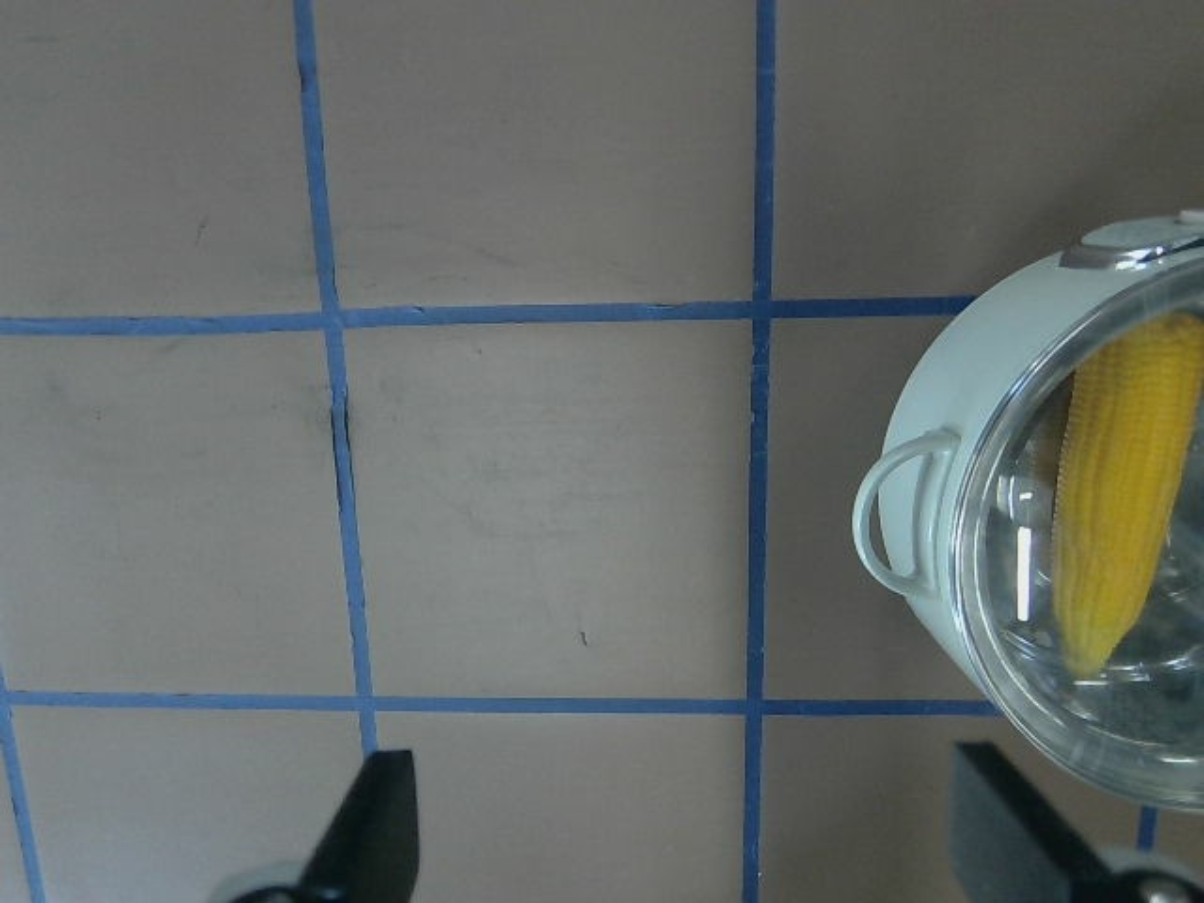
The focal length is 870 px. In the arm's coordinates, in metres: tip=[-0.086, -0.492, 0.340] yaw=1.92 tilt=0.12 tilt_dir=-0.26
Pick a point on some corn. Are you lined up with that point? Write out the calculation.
Corn: at (1135, 396)
Going straight down, the gripper lands at: (671, 431)
Gap right in the picture ≈ 0.205 m
Gap up in the picture ≈ 0.034 m
Picture right, in the arm's axes = (cos(yaw), sin(yaw)) = (cos(1.92), sin(1.92)) = (-0.342, 0.940)
Picture up, in the arm's axes = (-sin(yaw), cos(yaw)) = (-0.940, -0.342)
Move = gap right × picture right + gap up × picture up = 0.205 × (-0.342, 0.940) + 0.034 × (-0.940, -0.342) = (-0.102, 0.181) m
Target = tip + move = (-0.086, -0.492) + (-0.102, 0.181) = (-0.188, -0.311) m
Length of the move = √((-0.102)² + 0.181²) = 0.208 m
Lined up (within 0.02 m)? 0.208 ≥ 0.02, so no
